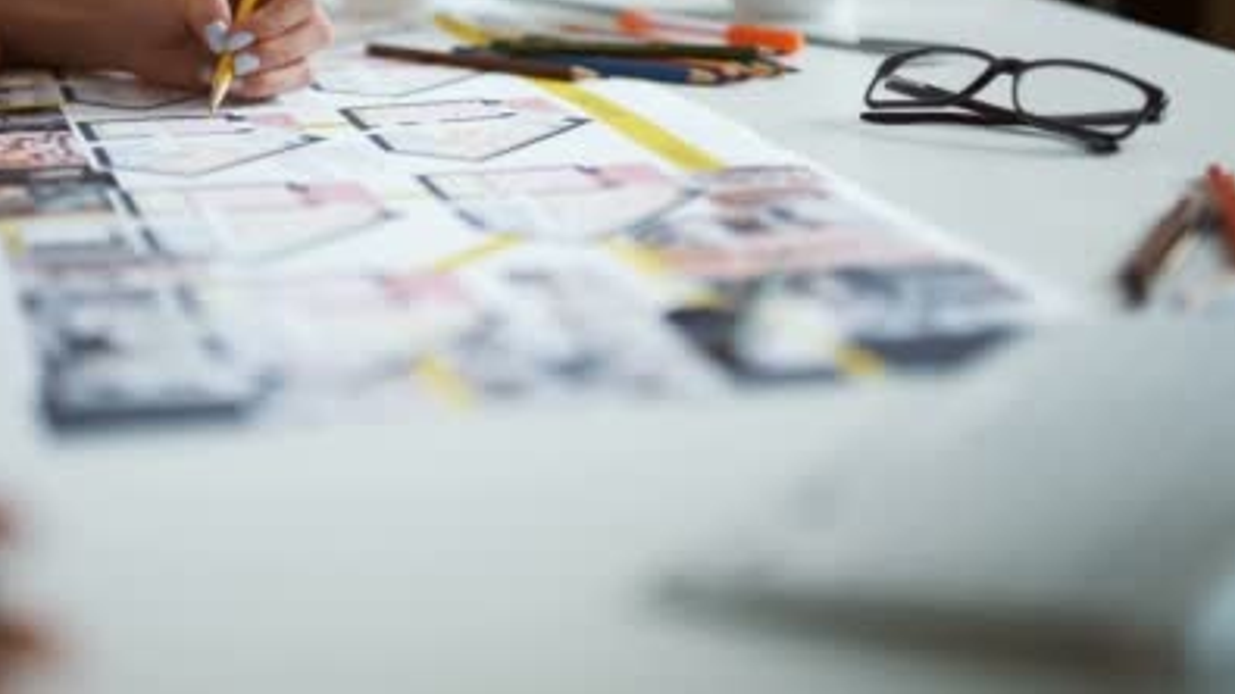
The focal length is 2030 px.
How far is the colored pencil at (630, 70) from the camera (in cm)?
115.2
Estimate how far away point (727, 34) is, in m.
1.29
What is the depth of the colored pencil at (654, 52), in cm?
119.5
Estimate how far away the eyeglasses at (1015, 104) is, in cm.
106.9
